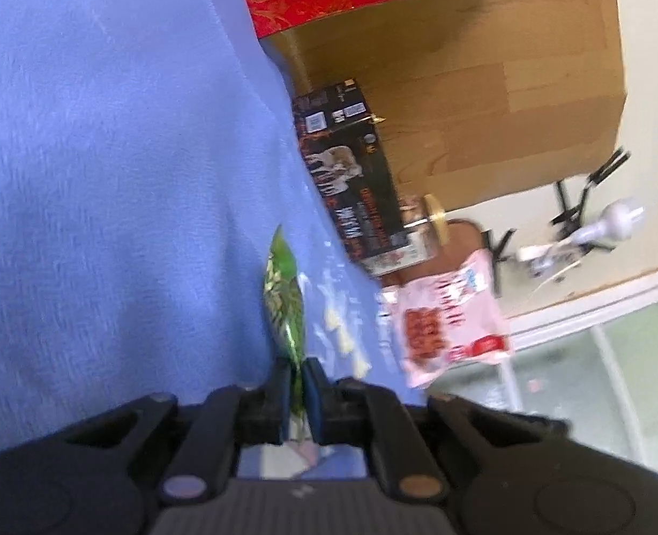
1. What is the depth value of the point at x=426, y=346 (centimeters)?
Along the camera's viewing axis, the point at x=426, y=346 is 73.8 cm out.
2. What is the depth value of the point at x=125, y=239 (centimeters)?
Along the camera's viewing axis, the point at x=125, y=239 is 10.3 cm out.
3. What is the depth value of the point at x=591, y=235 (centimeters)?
Along the camera's viewing axis, the point at x=591, y=235 is 62.0 cm out.
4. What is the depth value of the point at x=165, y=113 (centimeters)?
Along the camera's viewing axis, the point at x=165, y=113 is 13.8 cm out.
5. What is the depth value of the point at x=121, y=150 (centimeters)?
Along the camera's viewing axis, the point at x=121, y=150 is 10.7 cm out.
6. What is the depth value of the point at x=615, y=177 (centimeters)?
Along the camera's viewing axis, the point at x=615, y=177 is 63.7 cm out.
